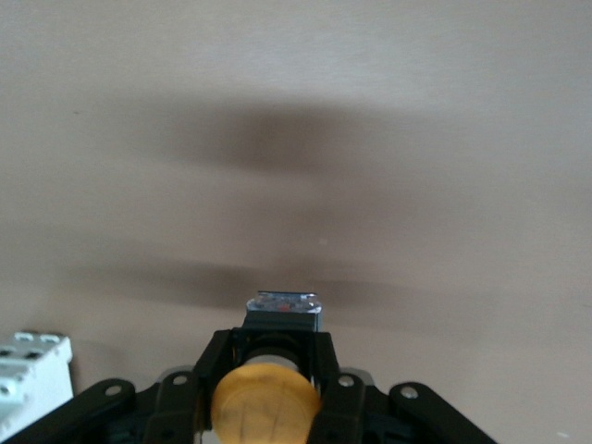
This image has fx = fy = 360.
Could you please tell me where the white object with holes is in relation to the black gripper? The white object is to the left of the black gripper, at the lower-left edge of the photo.
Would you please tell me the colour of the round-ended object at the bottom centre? Yellow-orange
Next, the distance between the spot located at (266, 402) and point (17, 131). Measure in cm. 19.6 cm
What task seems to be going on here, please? Gripping or holding an object
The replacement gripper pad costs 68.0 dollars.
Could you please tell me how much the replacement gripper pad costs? The replacement gripper pad costs 68.0 dollars.
